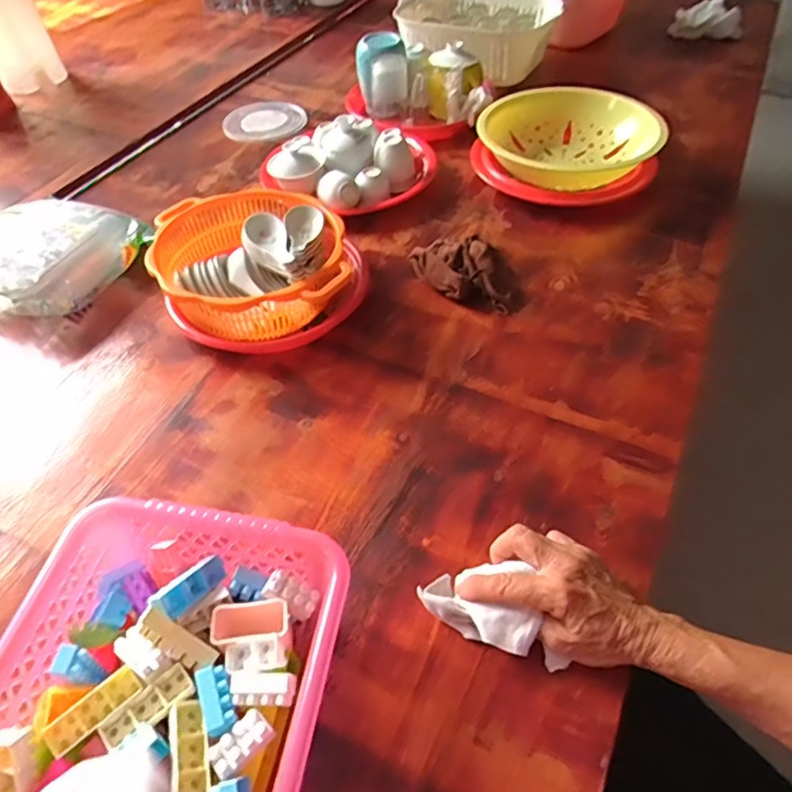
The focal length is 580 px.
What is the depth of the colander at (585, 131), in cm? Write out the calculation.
Endpoints: (476, 133), (669, 133)
Actual size: about 27.9 cm
Size in the image = 669 - 476 = 193 px
Distance = focal length * actual size / size in the image = 580 * 27.9 / 193 = 83.8 cm
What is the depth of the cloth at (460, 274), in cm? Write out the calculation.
Endpoints: (409, 260), (507, 285)
Actual size: about 12.3 cm
Size in the image = sqrt((507 - 409)^2 + (285 - 260)^2) = 101 px
Distance = focal length * actual size / size in the image = 580 * 12.3 / 101 = 70.6 cm
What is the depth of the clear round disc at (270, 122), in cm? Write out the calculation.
Endpoints: (222, 123), (307, 121)
Actual size: about 14.9 cm
Size in the image = sqrt((307 - 222)^2 + (123 - 121)^2) = 85 px
Distance = focal length * actual size / size in the image = 580 * 14.9 / 85 = 101.7 cm
